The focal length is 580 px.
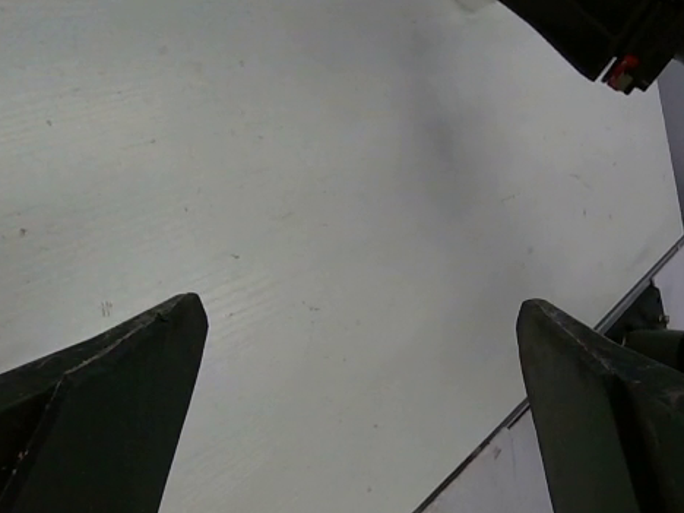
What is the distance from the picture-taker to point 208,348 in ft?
0.932

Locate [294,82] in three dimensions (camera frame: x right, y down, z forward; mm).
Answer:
(-26, -96, 318)

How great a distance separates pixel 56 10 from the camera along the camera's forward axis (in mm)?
243

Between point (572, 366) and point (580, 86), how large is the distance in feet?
1.603

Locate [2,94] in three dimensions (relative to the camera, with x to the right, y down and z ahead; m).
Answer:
(-0.133, -0.064, 0.231)

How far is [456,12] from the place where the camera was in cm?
40.7

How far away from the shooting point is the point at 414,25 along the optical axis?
0.380 metres

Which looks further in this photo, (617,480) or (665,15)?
(665,15)

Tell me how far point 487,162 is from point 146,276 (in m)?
0.268

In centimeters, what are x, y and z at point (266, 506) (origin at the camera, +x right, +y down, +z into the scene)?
(-3.9, 13.0, 30.3)

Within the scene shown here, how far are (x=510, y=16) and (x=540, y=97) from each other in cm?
7.1

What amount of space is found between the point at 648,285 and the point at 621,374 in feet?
1.909

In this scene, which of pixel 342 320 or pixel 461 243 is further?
pixel 461 243

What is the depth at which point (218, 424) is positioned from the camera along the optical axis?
0.941ft

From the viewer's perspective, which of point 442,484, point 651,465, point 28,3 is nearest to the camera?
point 651,465

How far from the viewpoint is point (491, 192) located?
0.429 meters

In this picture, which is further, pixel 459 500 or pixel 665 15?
pixel 459 500

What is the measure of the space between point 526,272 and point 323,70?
9.36 inches

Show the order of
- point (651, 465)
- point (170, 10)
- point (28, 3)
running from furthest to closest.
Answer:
point (170, 10) → point (28, 3) → point (651, 465)

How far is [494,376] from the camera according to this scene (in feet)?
1.402

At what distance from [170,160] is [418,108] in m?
0.178

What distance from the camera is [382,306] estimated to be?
14.05 inches

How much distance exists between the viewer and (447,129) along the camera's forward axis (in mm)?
399
